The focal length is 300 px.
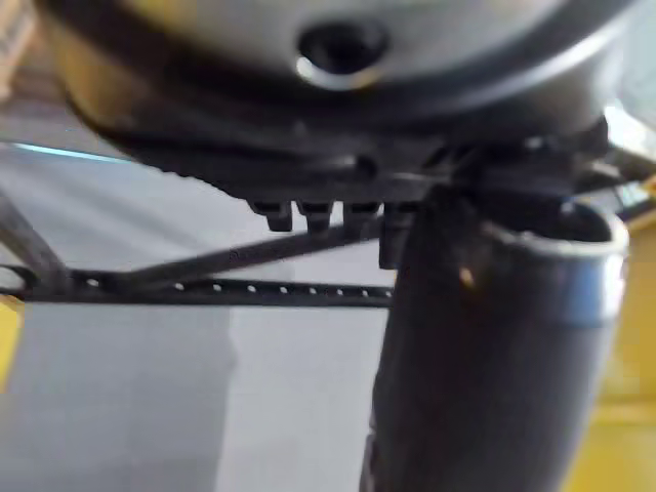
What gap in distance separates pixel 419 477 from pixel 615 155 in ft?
0.473

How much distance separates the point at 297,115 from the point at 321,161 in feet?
0.033

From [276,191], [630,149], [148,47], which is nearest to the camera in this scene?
[148,47]

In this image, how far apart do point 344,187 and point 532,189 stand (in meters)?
0.035

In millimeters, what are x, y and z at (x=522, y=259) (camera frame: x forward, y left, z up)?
(47, -28, 1)

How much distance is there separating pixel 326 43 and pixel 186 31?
0.064ft

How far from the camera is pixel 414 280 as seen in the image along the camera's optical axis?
0.062 m

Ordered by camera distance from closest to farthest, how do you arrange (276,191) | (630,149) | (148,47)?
(148,47)
(276,191)
(630,149)

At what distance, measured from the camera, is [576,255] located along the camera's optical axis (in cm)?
4.7

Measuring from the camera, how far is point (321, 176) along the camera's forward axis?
62 mm

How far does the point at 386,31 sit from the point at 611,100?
4.0 centimetres

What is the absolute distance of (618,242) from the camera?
0.054m

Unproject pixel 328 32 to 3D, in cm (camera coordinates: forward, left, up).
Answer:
(4.2, 0.2, 3.3)

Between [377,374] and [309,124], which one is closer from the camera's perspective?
[309,124]

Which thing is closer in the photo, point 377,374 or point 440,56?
point 440,56

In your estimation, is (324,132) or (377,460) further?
(377,460)

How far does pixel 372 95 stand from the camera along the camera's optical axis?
47mm

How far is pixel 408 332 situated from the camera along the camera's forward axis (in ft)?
0.212

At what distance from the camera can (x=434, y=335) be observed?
58mm

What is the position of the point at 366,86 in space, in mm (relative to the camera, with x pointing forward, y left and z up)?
(46, -4, 28)

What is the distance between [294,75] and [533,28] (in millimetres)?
34

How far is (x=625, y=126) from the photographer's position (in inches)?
4.55

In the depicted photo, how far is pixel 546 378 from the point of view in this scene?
0.049 metres
